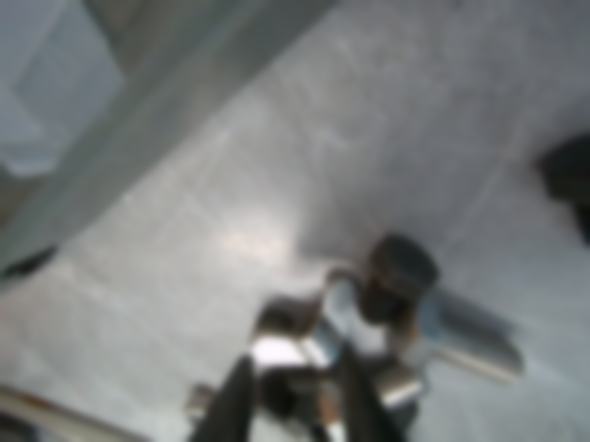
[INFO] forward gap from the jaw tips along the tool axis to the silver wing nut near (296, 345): 0.018 meters
